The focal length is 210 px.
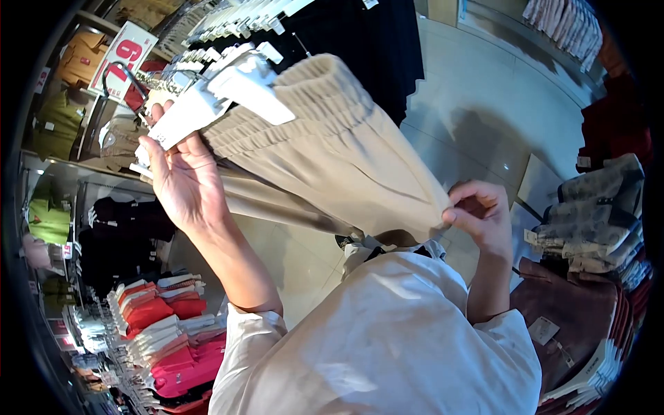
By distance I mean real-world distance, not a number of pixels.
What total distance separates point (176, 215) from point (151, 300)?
113.1 centimetres

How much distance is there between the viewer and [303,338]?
9.89 inches

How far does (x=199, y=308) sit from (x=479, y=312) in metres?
1.579

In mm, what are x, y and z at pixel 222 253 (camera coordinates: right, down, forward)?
(-138, 52, 234)

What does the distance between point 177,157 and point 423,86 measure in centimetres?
173.9

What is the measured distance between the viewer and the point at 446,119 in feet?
4.377

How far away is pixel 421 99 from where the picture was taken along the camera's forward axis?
1385 mm

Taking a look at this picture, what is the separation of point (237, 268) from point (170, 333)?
101.8cm

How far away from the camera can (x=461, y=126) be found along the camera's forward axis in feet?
4.272

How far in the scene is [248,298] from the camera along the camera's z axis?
0.302 meters

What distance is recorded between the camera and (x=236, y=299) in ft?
0.979

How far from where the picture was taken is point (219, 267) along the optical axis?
0.818 ft

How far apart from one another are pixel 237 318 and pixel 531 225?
5.439 ft

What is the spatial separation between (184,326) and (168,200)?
1.191 m

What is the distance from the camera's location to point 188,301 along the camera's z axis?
3.456 ft

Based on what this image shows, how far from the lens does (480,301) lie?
285mm

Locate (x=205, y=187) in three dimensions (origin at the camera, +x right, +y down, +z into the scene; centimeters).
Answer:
(-13.9, -2.6, 19.9)

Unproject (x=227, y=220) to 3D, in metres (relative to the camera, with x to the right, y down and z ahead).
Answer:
(-0.125, 0.011, 0.229)
